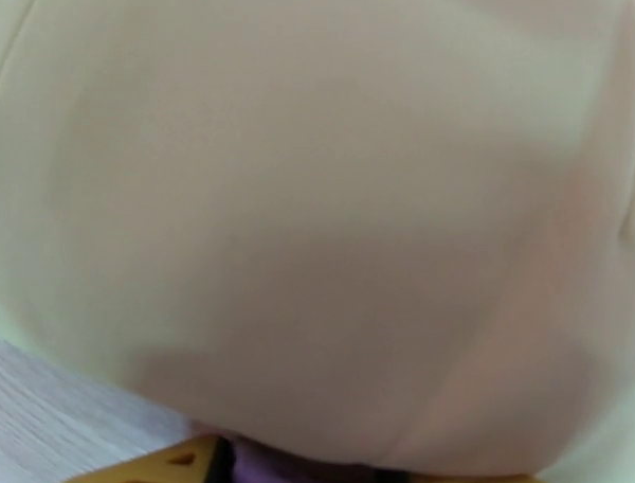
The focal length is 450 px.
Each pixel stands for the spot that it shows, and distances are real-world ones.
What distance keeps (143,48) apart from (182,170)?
0.017 meters

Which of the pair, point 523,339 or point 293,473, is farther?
point 293,473

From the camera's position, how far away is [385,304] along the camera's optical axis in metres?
0.053

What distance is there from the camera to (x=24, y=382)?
0.098m

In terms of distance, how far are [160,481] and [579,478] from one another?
80 mm

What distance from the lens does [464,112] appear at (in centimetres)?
5.1

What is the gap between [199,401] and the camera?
60 mm

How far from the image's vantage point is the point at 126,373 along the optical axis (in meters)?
0.059

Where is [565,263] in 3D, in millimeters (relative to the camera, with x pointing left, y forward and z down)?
(-33, 52, 3)

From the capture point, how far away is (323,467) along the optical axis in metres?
0.091

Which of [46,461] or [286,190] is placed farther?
[46,461]

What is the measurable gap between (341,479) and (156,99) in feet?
0.289

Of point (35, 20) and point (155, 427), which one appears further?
point (155, 427)

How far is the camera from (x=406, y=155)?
51 millimetres

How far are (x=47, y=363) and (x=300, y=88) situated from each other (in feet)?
0.317

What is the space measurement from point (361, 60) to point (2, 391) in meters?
0.128

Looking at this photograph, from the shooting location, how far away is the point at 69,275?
0.054 m

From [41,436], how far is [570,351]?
131mm

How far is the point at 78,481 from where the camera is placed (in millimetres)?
61

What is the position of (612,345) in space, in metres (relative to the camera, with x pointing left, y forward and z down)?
(-0.045, 0.054, 0.016)

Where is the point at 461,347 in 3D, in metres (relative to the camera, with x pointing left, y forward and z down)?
(-0.019, 0.054, 0.014)
